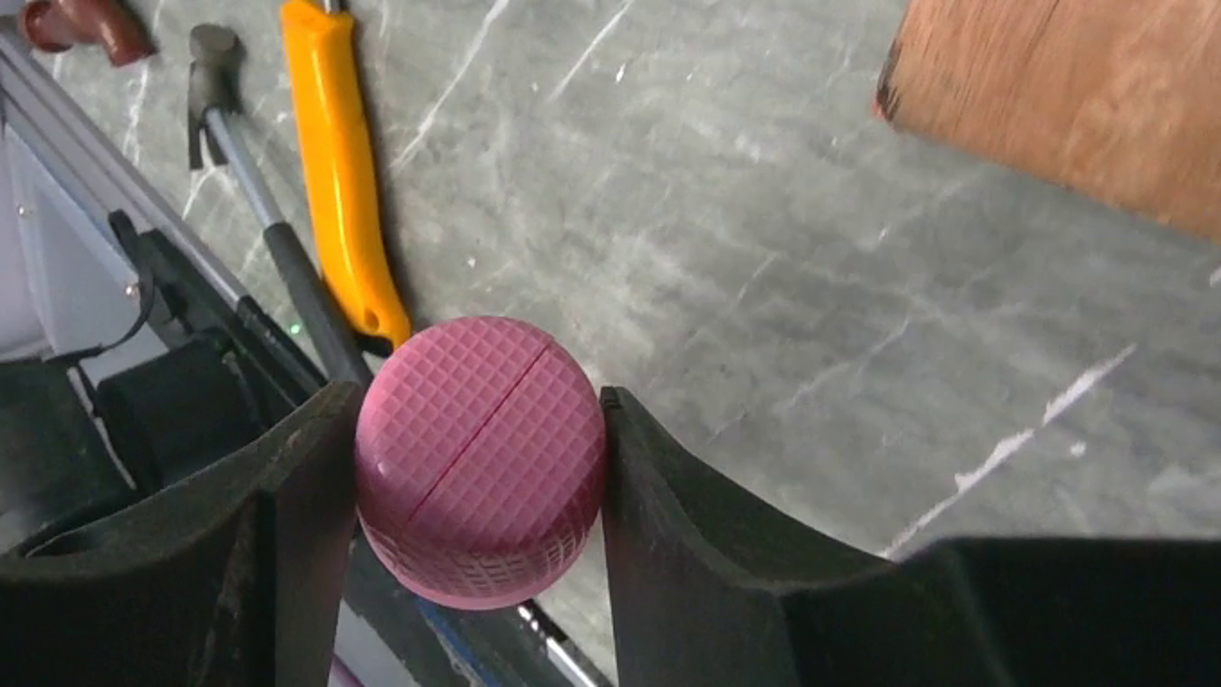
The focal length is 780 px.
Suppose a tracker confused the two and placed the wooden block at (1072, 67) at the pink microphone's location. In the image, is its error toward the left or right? Left
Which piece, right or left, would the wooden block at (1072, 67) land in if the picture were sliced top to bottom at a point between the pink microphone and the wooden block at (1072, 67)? Right
